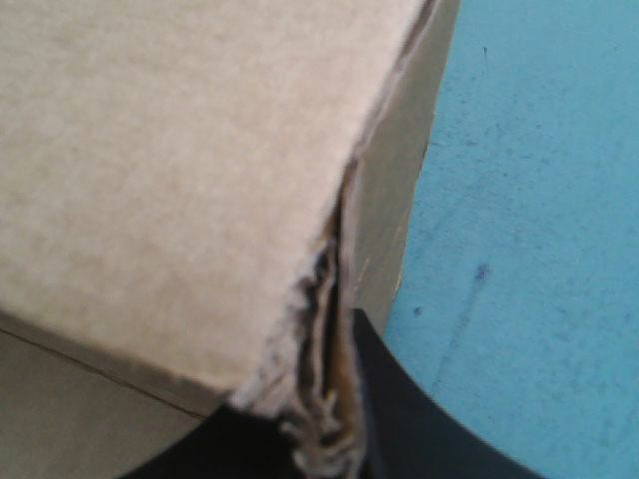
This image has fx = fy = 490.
In camera coordinates, the point at (588, 424) has a depth of 0.217 m.
Of the point at (524, 435) and the point at (494, 464), the one farther from the camera is the point at (524, 435).
Along the optical axis, the point at (583, 446) is offset behind the point at (395, 410) by 0.137 m.
